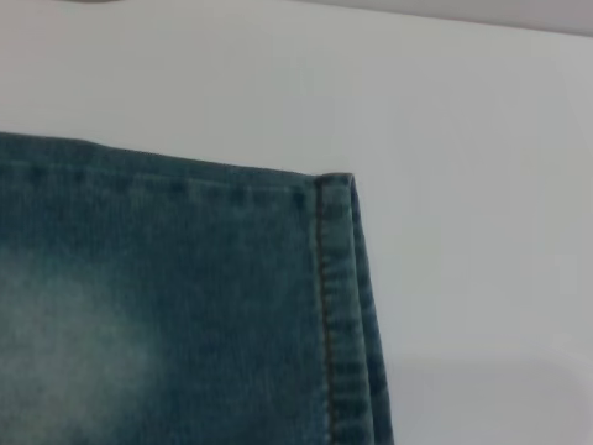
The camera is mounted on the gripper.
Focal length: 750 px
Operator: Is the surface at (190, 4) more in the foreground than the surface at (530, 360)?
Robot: no
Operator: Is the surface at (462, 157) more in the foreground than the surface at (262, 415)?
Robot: no
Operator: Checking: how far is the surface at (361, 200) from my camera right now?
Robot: 36.4 centimetres
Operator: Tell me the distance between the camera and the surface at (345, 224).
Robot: 34.3 centimetres
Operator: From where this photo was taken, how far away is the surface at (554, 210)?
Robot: 37.8 centimetres
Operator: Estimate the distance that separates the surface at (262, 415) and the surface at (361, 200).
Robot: 12.2 centimetres
